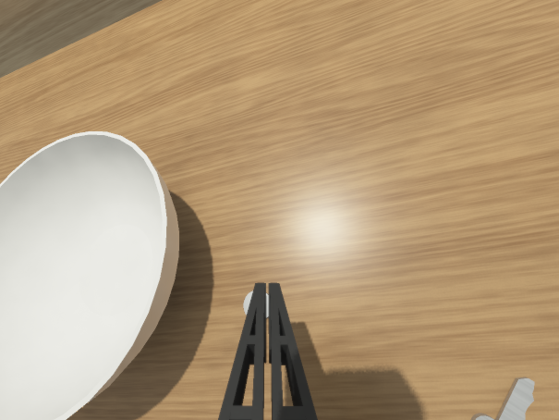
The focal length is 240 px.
Must the jaws be moved left so they line up with the bowl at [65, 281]?
1. Yes 2. No
1
Approach-axis distance from fingertips to the bowl, please.
1. 7.1 centimetres 2. 15.1 centimetres 3. 22.0 centimetres 4. 10.4 centimetres
1
how far to pixel [337, 5] from the fingertips
1. 186.6 centimetres 2. 99.4 centimetres 3. 28.2 centimetres 4. 53.0 centimetres
3
Tell the distance of the fingers tips to pixel [503, 8].
1. 49.3 centimetres 2. 27.7 centimetres
2
Along the line the hand is pointing, how far ahead of the fingertips does pixel [23, 245] lie?
1. 16.9 centimetres 2. 8.8 centimetres
2
